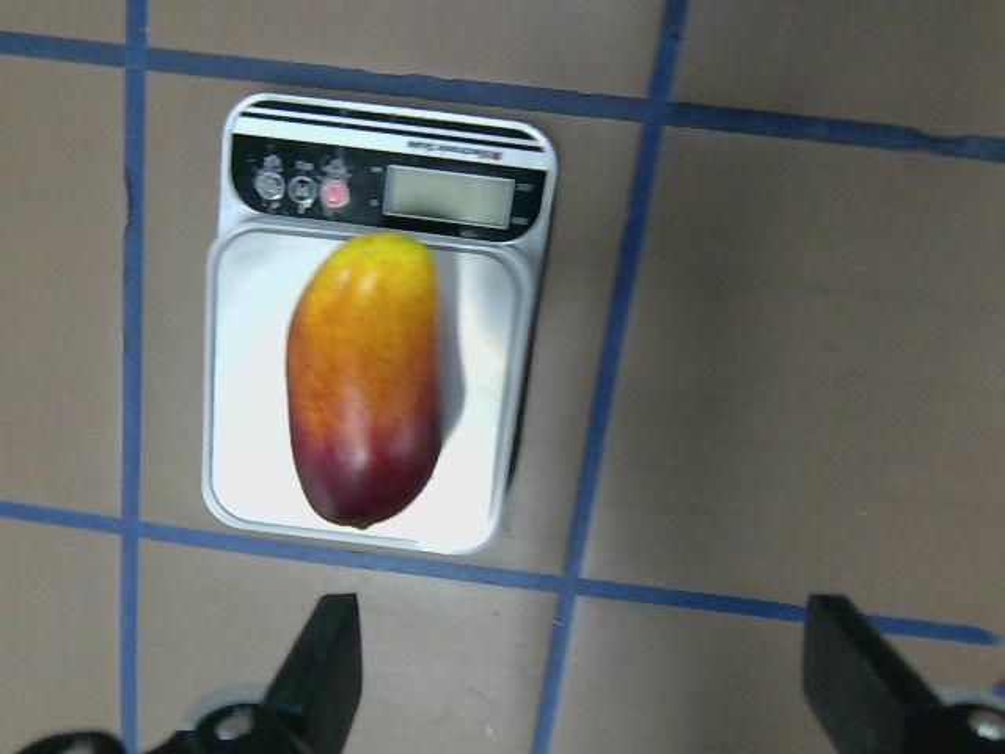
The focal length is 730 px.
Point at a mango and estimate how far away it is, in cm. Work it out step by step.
Location: (361, 341)
Endpoints: (358, 236), (368, 525)
Size in the image = √((368 − 358)² + (525 − 236)²) = 289 px
True size ≈ 11.4 cm
Distance = focal length × true size / size in the image = 730 × 11.4 / 289 = 28.8 cm
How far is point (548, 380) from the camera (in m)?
0.361
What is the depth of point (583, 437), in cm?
36.7
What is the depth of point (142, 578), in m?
0.395
